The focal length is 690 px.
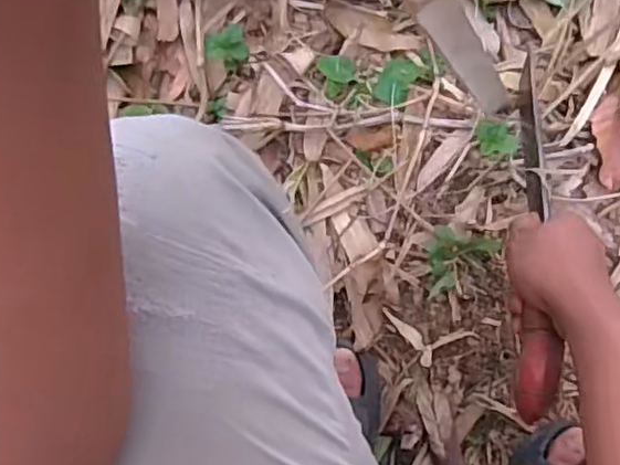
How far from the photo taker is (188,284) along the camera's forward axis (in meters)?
0.282

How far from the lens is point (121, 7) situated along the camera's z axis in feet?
2.467

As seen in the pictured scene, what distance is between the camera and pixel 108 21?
0.752m

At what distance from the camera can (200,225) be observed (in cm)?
28.4

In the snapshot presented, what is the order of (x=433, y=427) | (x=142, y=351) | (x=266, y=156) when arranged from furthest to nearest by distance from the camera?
(x=266, y=156)
(x=433, y=427)
(x=142, y=351)

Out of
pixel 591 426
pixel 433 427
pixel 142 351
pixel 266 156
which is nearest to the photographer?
pixel 142 351

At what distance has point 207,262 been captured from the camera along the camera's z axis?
285 millimetres

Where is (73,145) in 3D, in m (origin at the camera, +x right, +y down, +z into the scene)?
(-0.062, -0.023, 0.187)

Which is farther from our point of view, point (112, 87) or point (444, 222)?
point (112, 87)

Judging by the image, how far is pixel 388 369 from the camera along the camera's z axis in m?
0.653

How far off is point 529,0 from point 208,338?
55.1 cm

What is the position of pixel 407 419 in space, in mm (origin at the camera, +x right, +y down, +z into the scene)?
(90, 173, 634)

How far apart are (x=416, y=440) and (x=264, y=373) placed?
0.382m

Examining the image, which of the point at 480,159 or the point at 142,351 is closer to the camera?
the point at 142,351

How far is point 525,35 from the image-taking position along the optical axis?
2.273 feet

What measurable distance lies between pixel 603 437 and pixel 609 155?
0.349m

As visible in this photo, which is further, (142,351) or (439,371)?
(439,371)

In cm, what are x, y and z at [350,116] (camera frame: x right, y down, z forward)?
(4.1, -11.6, 68.1)

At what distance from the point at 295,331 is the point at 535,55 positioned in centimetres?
46.4

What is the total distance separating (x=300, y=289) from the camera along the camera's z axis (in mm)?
316

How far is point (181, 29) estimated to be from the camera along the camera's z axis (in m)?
0.732

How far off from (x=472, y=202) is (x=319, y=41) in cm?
23.6

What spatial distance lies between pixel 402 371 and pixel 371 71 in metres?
0.300
